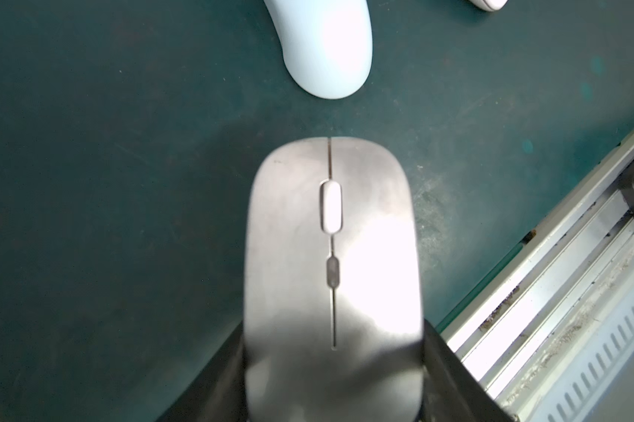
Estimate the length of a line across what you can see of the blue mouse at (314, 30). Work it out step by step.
True size ≈ 5.4 cm
Edges: (280, 43), (368, 11)
Size in the image = √((368 − 280)² + (43 − 11)²) = 94 px
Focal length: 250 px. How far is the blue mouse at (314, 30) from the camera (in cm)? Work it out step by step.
Depth = focal length × true size / size in the image = 250 × 5.4 / 94 = 14.4 cm
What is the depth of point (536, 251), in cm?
19.5
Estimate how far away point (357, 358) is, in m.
0.074
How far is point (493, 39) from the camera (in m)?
0.201
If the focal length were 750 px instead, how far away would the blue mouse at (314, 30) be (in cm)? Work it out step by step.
Depth = focal length × true size / size in the image = 750 × 5.4 / 94 = 43.1 cm
